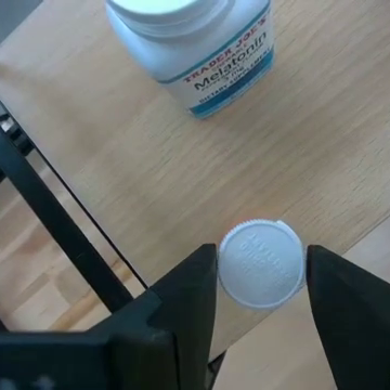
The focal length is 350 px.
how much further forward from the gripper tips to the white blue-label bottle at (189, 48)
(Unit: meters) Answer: 0.02 meters
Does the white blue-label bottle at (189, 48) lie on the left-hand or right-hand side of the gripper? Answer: Left
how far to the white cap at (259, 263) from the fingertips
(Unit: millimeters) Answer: 6 millimeters
